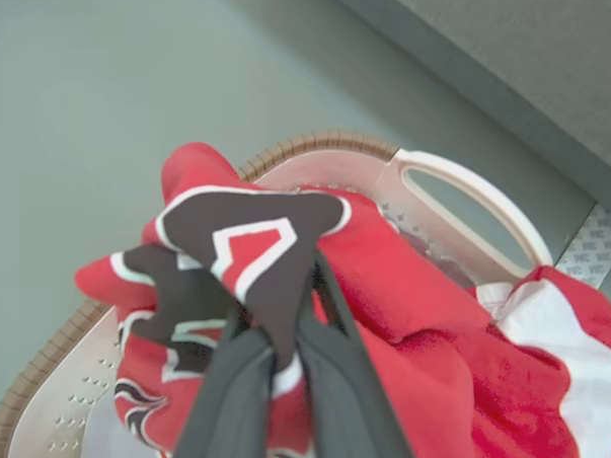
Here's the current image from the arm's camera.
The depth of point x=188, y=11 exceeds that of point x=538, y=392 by 0.292 m.
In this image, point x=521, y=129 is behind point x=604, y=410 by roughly 0.165 m.
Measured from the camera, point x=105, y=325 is 0.268 m away.
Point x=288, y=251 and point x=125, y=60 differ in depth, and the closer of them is point x=288, y=251.
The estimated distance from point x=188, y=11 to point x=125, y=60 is 0.090 m.
